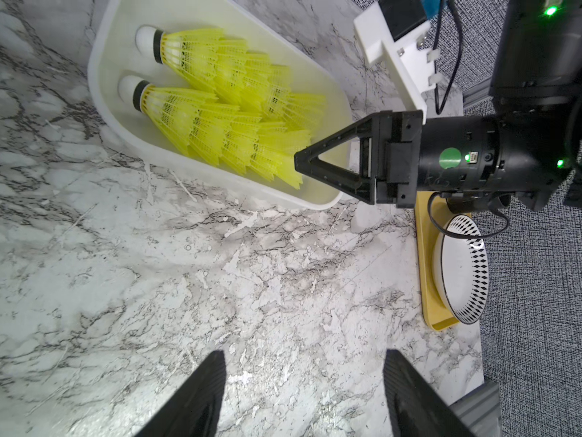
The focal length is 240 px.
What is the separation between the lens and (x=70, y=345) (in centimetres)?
19.9

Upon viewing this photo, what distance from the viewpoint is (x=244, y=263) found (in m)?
0.281

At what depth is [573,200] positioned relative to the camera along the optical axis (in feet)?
0.513

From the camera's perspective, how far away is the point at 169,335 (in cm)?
23.5

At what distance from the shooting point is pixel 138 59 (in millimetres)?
248

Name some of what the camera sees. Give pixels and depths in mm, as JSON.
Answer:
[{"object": "shuttlecocks", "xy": [208, 124], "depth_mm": 235}]

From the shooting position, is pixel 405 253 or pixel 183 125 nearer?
pixel 183 125

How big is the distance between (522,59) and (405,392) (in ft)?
0.641

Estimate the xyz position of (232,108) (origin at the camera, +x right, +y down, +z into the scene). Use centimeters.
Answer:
(-5.9, -10.5, 25.2)

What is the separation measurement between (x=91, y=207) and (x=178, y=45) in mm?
160

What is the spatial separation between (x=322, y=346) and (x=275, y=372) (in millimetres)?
73

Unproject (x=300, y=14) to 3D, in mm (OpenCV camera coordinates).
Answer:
(16, -285, 369)

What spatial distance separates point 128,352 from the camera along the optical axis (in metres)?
0.218

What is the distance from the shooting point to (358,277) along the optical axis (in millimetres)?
373

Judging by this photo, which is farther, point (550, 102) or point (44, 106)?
point (44, 106)

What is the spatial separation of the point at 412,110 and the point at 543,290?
0.660 metres

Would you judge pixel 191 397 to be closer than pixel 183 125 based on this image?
Yes

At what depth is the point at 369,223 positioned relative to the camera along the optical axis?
39.9cm
